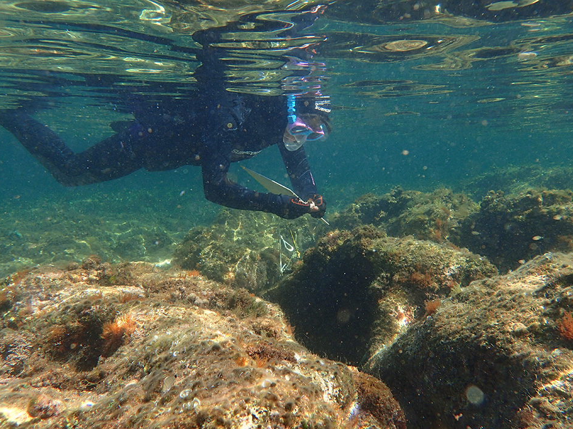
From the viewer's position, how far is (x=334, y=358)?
436 centimetres

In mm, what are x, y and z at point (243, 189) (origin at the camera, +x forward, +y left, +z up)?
(5764, 818, 480)

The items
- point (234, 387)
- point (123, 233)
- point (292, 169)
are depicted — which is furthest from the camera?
point (123, 233)

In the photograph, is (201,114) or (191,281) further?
(201,114)

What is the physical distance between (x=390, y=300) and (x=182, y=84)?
13354 millimetres

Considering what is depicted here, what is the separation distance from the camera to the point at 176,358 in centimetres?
202

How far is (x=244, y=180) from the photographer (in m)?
56.5

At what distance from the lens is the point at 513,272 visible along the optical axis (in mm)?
2887

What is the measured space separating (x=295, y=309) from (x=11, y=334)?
3784mm

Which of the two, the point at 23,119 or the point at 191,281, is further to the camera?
the point at 23,119

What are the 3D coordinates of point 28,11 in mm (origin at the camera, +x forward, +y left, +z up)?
(8135, 6861, 5426)

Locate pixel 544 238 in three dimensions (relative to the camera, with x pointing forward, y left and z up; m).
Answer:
(6.66, -6.00, -0.56)

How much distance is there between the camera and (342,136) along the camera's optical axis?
156 ft

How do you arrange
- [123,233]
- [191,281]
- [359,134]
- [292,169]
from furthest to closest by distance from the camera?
[359,134] > [123,233] > [292,169] > [191,281]

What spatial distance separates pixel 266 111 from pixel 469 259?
5.76 m

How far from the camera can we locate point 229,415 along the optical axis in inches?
57.4

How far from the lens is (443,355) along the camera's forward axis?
230 centimetres

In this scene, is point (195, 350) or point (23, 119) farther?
point (23, 119)

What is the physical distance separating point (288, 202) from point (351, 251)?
4.71 feet

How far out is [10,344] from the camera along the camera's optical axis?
120 inches

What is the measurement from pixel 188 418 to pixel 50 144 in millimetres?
9911

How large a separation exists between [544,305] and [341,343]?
3055 mm

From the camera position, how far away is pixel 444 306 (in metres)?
2.77
